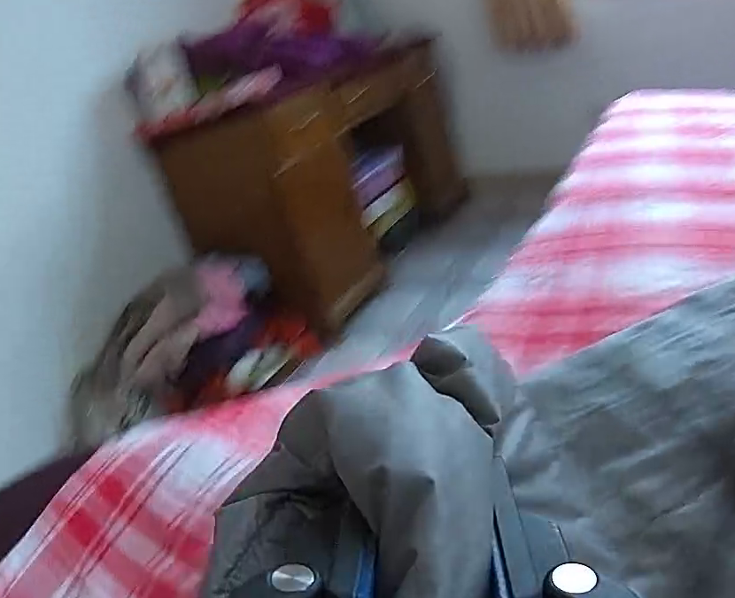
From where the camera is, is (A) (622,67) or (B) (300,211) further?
(A) (622,67)

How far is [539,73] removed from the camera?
6.581 ft

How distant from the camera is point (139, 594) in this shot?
0.31 m

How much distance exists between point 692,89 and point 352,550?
219.8 centimetres

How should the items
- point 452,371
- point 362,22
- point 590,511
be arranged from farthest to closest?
point 362,22, point 590,511, point 452,371

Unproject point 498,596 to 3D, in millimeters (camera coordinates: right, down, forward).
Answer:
(19, 46, 73)

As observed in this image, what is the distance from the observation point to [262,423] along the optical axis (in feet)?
1.53

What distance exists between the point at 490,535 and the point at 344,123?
5.465ft

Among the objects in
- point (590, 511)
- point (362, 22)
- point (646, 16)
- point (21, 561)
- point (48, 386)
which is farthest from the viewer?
point (362, 22)

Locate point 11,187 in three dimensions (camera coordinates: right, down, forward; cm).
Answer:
(-103.2, -33.3, 130.2)

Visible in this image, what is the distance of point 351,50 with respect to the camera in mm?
1638

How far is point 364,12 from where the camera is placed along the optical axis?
217.4 cm

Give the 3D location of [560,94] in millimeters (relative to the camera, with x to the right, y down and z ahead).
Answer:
(761, -845, 2006)

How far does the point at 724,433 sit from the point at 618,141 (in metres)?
0.76

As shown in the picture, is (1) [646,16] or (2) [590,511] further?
(1) [646,16]

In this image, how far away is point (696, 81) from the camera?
5.500ft

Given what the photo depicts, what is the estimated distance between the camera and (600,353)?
0.35 m

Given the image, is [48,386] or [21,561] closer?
[21,561]

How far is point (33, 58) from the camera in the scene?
1304 mm

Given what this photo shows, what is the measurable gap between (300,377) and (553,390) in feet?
4.13

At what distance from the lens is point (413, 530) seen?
8.2 centimetres

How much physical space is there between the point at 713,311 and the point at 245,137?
1332 mm

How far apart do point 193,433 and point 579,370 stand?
317mm
